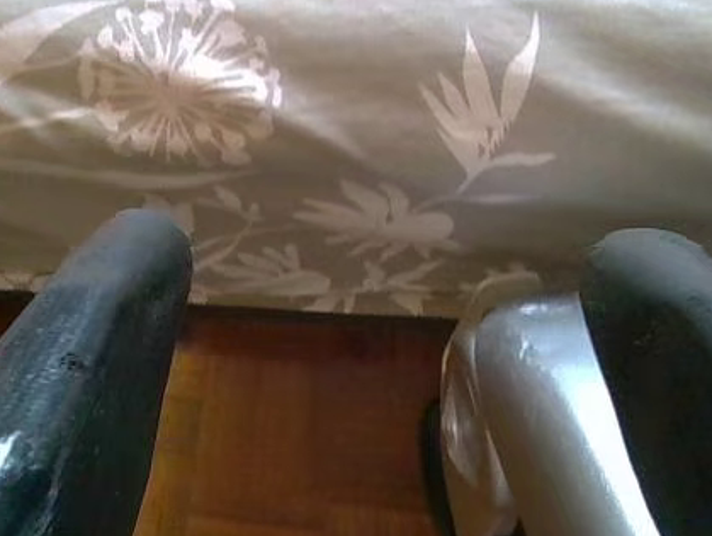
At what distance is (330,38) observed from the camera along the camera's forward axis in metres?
0.27

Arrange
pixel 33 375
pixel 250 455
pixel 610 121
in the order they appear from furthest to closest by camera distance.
pixel 250 455 → pixel 610 121 → pixel 33 375

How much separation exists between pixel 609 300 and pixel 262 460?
0.59 metres

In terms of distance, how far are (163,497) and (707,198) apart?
545 millimetres

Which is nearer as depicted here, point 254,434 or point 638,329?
point 638,329

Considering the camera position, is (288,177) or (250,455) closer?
(288,177)

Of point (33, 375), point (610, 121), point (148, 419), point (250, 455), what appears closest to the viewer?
point (33, 375)

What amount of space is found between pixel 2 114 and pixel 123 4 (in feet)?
0.24

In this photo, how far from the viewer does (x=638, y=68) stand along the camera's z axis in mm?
255

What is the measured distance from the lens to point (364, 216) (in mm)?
327

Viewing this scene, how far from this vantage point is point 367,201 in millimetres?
313

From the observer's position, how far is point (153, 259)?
0.09m

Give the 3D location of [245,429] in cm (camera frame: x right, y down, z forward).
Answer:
(-10.5, 15.0, 65.4)

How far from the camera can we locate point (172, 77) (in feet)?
0.90

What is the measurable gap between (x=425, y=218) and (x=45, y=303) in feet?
0.86

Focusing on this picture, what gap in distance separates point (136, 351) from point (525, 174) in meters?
0.23

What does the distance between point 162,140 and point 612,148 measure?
0.18 m

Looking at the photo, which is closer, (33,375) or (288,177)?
(33,375)

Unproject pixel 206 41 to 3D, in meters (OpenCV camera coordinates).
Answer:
(-0.061, -0.091, 0.270)

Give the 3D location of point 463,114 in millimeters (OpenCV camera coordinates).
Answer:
(42, -61, 270)

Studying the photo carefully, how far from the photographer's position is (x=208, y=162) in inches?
11.60

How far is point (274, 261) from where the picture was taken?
1.245ft

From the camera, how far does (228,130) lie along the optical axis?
0.926 feet
